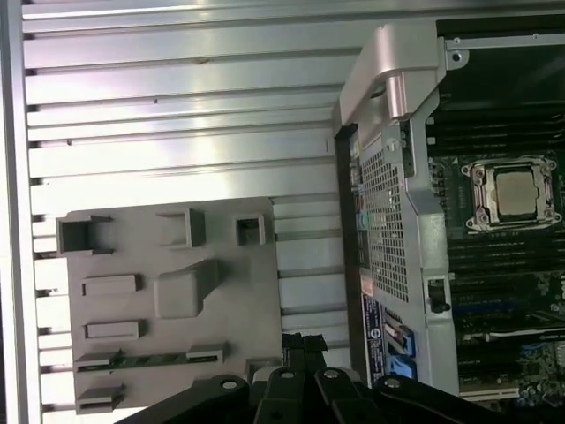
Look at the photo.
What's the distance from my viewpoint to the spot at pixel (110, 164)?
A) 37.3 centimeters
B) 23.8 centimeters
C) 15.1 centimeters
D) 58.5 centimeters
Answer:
A
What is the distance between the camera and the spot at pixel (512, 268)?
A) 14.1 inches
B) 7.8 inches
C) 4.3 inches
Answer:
A
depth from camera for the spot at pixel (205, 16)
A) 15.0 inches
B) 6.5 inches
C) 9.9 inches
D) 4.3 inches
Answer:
A
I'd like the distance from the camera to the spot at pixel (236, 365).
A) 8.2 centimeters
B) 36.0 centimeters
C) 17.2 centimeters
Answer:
B
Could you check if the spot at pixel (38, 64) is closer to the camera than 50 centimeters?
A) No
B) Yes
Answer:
B
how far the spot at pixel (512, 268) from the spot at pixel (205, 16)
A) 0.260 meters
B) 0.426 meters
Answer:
B
